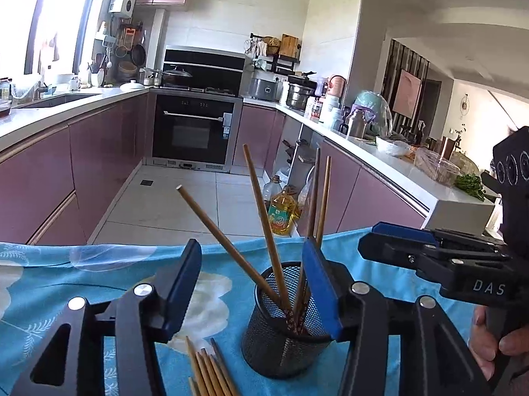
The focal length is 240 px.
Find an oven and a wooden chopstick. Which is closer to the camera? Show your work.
Oven: at (196, 127), depth ≈ 223.4 cm
Wooden chopstick: at (252, 271), depth ≈ 16.5 cm
Comparison: 16.5 < 223.4
Closer: wooden chopstick
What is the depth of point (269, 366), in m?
0.17
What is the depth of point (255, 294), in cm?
17.4
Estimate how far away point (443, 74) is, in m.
3.03
